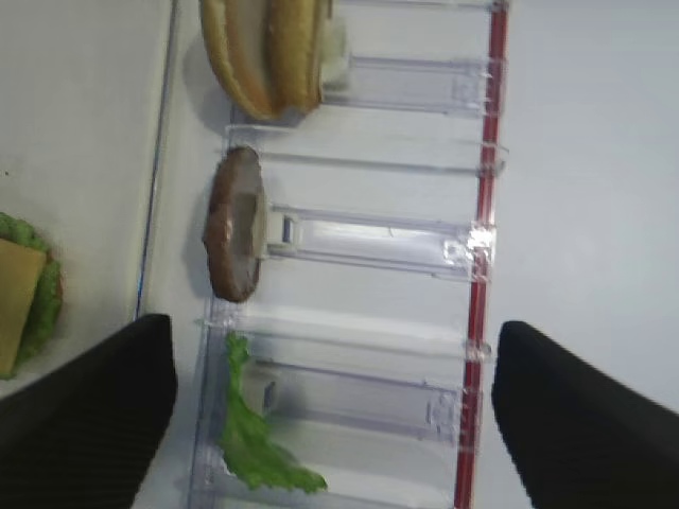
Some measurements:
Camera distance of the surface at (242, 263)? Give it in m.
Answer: The depth is 0.290 metres.
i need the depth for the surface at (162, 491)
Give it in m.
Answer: Close to 0.362 metres.
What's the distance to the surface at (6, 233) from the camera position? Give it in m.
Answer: 0.361 metres from the camera.
